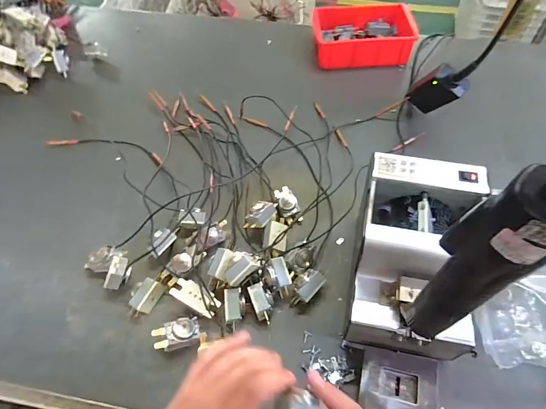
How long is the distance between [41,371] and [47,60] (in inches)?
23.09

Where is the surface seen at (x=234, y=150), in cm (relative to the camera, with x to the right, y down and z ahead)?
(-6.3, -9.1, 57.9)

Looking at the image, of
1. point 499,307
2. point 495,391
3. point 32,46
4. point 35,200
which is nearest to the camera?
point 495,391

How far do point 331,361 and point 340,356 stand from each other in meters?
0.013

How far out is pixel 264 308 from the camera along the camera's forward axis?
0.410 m

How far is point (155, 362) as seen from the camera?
0.417 meters

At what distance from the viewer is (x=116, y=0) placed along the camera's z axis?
1824mm

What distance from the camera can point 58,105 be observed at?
2.288ft

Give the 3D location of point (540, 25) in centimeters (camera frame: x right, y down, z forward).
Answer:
(127.1, -85.2, 150.5)

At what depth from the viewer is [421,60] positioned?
2.201 ft

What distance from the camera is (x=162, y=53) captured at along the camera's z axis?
80.1 cm

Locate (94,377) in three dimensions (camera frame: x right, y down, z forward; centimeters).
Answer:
(-20.8, 20.4, 42.2)

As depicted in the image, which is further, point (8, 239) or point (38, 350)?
point (8, 239)

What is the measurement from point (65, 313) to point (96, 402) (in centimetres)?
11.6

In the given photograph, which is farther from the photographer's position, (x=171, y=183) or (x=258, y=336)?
(x=171, y=183)

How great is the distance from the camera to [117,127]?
67.2cm

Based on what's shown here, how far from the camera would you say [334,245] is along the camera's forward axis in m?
0.479

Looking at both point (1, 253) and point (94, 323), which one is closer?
point (94, 323)

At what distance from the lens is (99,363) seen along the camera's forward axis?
0.427 m

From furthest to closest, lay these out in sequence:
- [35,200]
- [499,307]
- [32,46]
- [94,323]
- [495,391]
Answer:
1. [32,46]
2. [35,200]
3. [94,323]
4. [499,307]
5. [495,391]

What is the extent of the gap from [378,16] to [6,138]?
75.9 cm

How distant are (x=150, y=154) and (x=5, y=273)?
258mm

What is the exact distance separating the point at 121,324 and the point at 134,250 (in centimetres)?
9.9
